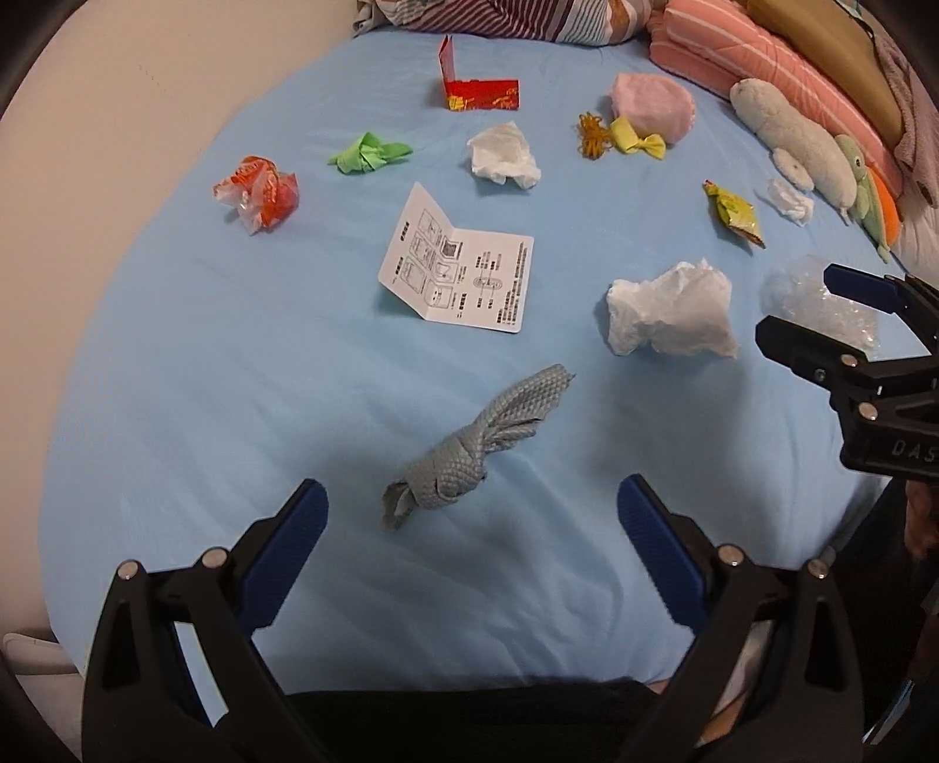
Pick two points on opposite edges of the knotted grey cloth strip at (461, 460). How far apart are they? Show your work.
Physical size ≈ 15.8 cm
Edges: (382, 522), (573, 374)
Apparent size = √((573 - 382)² + (522 - 374)²) = 242 px
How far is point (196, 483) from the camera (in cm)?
22.4
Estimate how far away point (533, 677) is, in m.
0.182
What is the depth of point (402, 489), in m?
0.210
